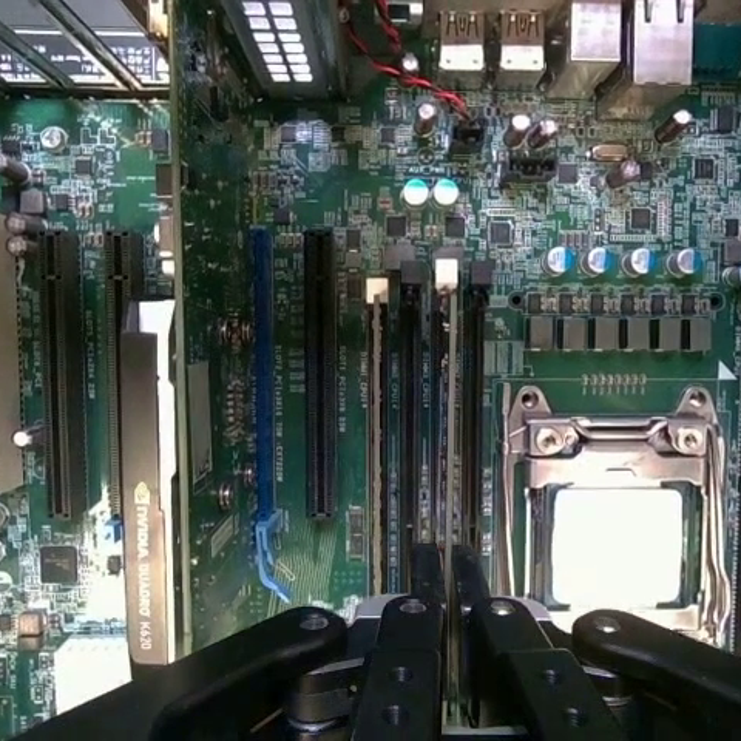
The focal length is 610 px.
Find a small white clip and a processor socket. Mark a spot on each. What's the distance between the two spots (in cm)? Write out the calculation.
Small white clip: at (445, 277), depth ≈ 17.7 cm
Processor socket: at (615, 525), depth ≈ 19.4 cm
Difference across the image ≈ 9.5 cm
Depth difference = 19.4 - 17.7 = 1.7 cm
Distance = √(difference across the image² + depth difference²) = √(9.5² + 1.7²) = 9.7 cm
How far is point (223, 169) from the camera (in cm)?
15.1
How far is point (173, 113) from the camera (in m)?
0.121
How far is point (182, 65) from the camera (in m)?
0.124
